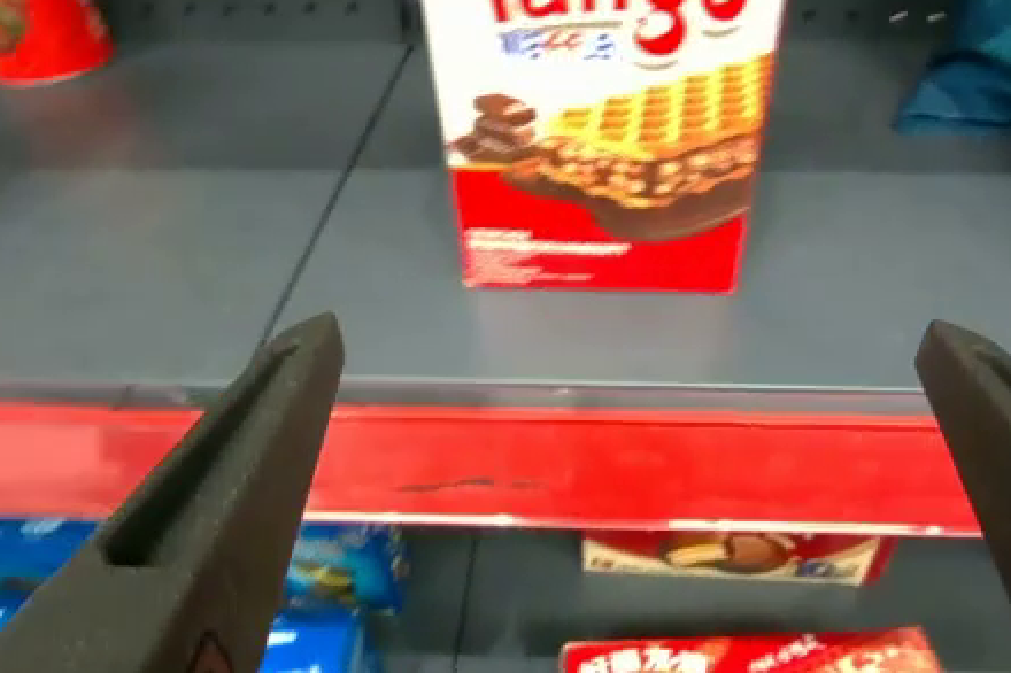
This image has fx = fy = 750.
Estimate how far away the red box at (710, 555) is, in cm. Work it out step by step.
True size ≈ 27.3 cm
Opposite edges: (584, 551), (887, 561)
Size in pixels = √((887 − 584)² + (561 − 551)²) = 303 px
Depth = focal length × true size / size in pixels = 750 × 27.3 / 303 = 67.6 cm
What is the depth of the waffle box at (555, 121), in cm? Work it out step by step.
True size ≈ 11.0 cm
Opposite edges: (442, 121), (763, 121)
Size in pixels = 763 − 442 = 321 px
Depth = focal length × true size / size in pixels = 750 × 11.0 / 321 = 25.7 cm
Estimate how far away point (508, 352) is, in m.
0.27
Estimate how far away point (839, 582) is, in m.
0.69
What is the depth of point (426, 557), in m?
0.72
